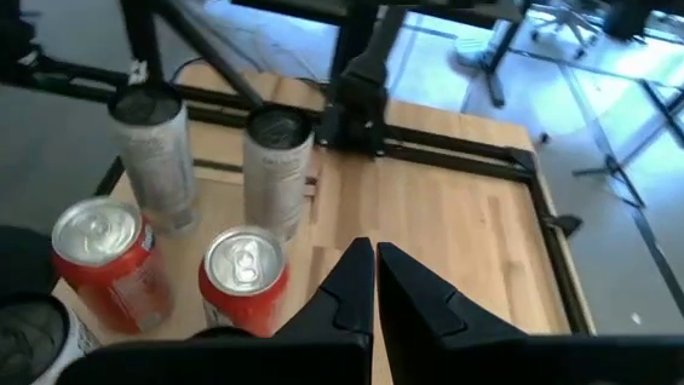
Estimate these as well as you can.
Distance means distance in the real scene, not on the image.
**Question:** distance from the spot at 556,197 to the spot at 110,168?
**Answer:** 2.14m.

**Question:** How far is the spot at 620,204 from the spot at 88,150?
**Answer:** 2.73m.

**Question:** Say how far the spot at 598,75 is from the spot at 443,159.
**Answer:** 3.12m.

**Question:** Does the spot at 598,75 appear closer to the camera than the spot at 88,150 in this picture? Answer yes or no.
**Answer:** No.

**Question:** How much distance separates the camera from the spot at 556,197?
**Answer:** 2.11m.

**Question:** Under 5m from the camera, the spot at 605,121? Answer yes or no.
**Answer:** Yes.

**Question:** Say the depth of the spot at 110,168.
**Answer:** 0.63m.

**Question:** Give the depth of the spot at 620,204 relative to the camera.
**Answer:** 2.19m.

